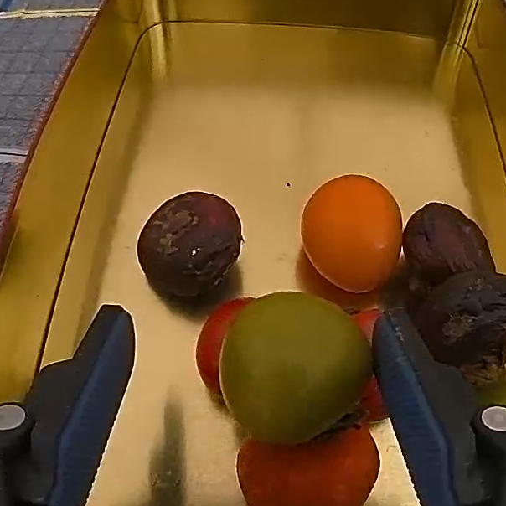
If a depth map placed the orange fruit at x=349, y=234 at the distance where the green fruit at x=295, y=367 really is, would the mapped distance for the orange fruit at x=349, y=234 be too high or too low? too low
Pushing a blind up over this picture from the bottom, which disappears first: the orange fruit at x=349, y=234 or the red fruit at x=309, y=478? the red fruit
